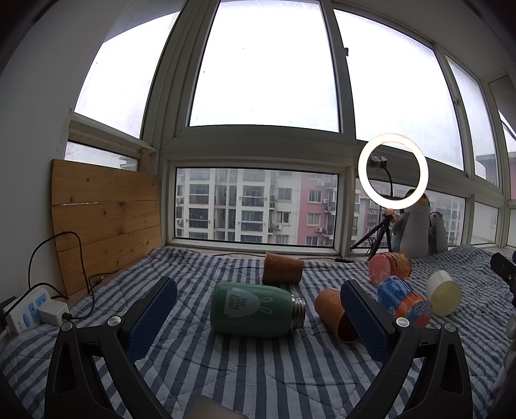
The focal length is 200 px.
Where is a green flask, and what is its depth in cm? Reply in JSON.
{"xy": [255, 309], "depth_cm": 22.7}
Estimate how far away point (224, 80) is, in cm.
65.3
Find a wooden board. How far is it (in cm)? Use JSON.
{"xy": [106, 226], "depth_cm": 38.8}
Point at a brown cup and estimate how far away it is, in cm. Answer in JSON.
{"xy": [283, 272], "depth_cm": 41.1}
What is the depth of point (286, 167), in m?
0.689
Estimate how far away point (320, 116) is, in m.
0.656
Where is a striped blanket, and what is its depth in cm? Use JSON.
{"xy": [258, 371], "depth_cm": 17.5}
